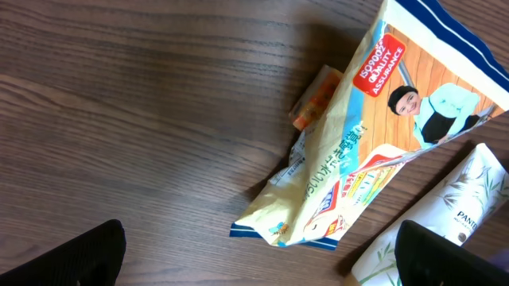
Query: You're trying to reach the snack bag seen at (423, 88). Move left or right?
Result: Right.
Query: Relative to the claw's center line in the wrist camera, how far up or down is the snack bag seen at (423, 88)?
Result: Up by 0.037 m.
